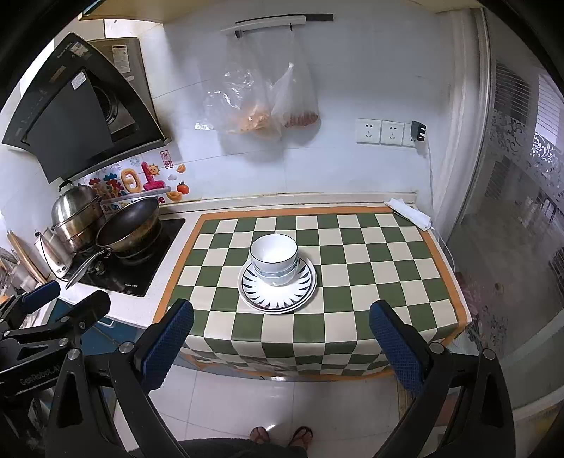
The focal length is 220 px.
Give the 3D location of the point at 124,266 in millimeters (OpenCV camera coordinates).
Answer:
(-625, 106, 703)

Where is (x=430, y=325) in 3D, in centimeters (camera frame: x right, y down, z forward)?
(38.7, 22.0, 43.3)

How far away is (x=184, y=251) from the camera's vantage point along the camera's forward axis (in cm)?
74.2

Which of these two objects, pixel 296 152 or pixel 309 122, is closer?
pixel 309 122

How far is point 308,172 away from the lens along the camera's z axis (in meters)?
0.788

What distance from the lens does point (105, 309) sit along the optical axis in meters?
0.114

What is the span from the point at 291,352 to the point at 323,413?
2.519ft

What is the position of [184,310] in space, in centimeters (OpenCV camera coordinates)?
(-5.1, 3.7, 10.2)

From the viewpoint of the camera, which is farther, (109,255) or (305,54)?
(109,255)

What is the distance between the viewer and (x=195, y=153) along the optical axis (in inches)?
29.46

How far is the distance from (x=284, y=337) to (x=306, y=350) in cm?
6.8

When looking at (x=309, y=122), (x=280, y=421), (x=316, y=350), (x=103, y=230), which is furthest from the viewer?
(x=280, y=421)

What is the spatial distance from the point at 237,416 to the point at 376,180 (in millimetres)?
1365

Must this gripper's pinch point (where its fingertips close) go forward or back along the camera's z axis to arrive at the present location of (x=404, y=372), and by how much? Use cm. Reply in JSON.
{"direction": "back", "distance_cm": 6.0}

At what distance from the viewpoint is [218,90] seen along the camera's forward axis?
47.9 centimetres

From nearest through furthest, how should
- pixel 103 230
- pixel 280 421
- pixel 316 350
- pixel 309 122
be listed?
pixel 316 350, pixel 309 122, pixel 103 230, pixel 280 421

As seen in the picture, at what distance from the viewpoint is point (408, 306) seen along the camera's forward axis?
1.602 feet

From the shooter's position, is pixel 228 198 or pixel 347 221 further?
pixel 228 198

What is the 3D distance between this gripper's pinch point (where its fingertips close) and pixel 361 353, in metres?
0.479

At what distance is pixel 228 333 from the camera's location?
1.638 ft

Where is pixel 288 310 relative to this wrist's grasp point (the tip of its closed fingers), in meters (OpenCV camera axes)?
(0.018, 0.131, 0.372)

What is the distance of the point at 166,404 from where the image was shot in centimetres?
92.2

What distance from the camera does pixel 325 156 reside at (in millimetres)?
736

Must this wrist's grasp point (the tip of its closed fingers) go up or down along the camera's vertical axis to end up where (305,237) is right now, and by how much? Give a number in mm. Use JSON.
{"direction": "up", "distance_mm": 44}

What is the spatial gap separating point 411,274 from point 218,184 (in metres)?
0.780

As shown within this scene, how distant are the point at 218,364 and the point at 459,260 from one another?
95.5 cm

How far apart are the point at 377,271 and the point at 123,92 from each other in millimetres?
949
